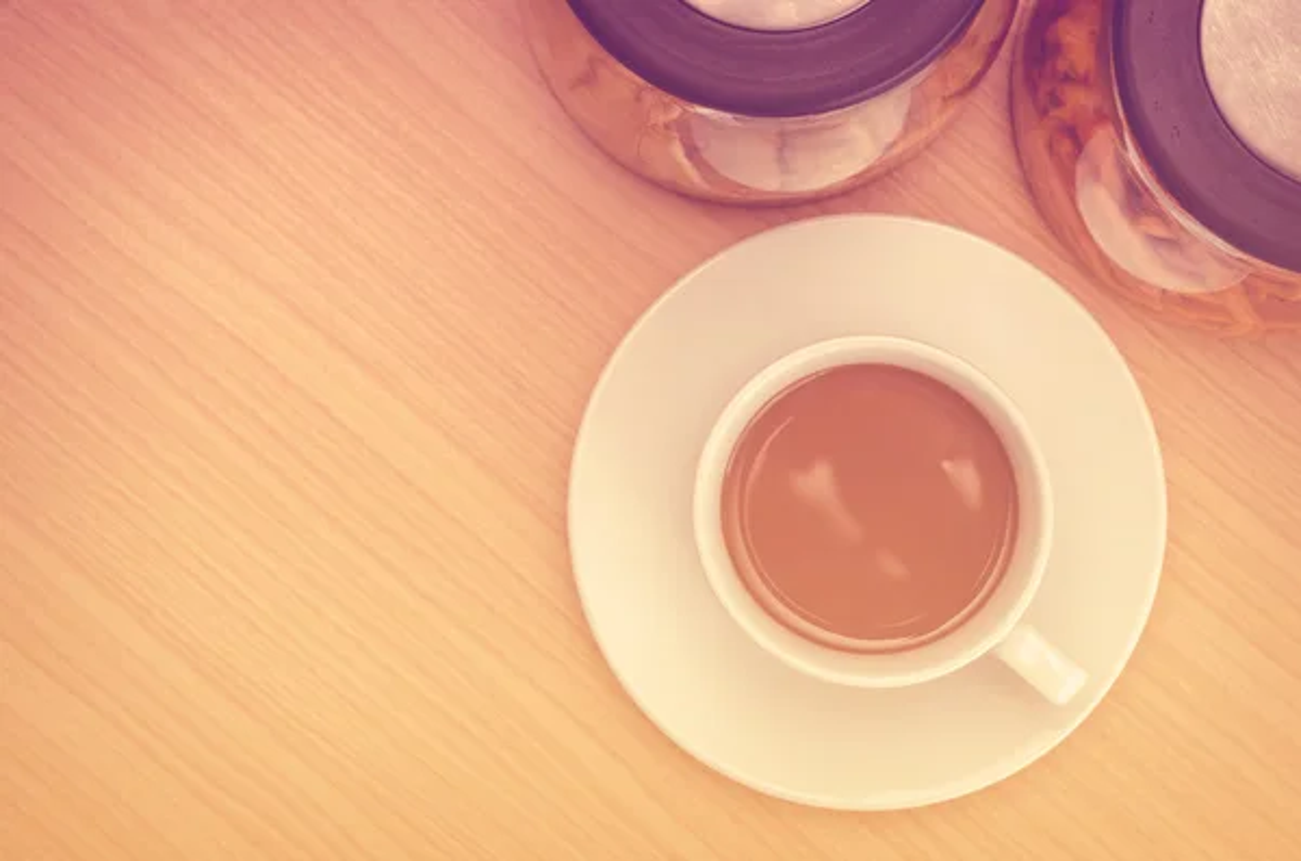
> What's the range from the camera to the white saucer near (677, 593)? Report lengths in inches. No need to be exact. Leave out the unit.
19
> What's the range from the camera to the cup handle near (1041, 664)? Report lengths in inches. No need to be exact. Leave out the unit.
18
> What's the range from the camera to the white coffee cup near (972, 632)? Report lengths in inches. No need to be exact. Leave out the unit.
18
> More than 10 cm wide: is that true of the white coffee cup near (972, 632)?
No.
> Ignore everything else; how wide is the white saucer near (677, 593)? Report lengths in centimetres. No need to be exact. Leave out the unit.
15
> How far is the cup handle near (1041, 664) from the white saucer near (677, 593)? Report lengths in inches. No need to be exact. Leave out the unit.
4
